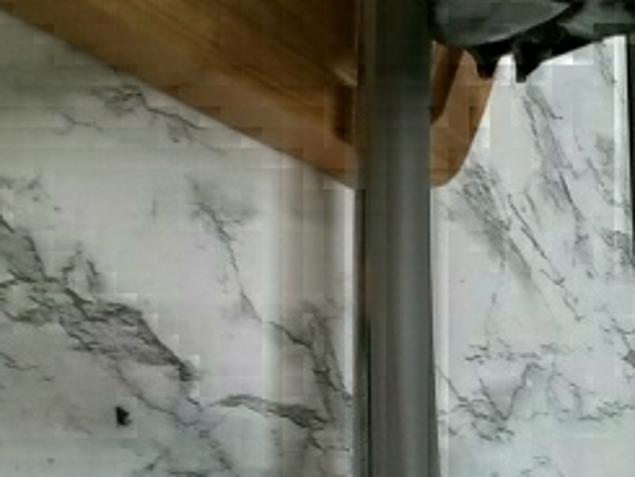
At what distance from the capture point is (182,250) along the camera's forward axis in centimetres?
18.2

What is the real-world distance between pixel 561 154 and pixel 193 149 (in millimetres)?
152

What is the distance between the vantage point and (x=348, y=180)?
212 millimetres

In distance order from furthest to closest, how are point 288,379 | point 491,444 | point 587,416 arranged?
point 587,416, point 491,444, point 288,379

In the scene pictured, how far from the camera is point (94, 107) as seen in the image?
6.76 inches

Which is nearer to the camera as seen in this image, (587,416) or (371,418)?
(371,418)

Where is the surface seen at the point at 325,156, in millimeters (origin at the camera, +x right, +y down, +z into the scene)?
(2, -21, 200)

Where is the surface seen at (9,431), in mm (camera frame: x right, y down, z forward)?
(-58, 36, 156)

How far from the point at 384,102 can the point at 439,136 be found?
0.125ft

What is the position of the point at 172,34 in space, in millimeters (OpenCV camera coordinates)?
(-29, -41, 162)

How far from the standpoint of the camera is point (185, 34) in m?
0.164

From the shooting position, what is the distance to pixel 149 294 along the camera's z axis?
6.93 inches

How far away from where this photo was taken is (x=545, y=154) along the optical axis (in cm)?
27.8

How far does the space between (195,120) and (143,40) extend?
0.030m

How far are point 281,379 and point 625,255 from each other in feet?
0.562

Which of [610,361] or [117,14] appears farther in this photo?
[610,361]

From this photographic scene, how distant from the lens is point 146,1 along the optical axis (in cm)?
15.9

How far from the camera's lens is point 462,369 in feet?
0.784

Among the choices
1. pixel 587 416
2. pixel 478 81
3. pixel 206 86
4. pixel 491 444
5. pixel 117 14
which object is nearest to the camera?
pixel 117 14

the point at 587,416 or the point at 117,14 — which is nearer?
the point at 117,14

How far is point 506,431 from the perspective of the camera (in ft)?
0.819

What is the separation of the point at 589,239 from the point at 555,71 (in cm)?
6.3

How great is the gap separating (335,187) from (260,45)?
0.050 meters
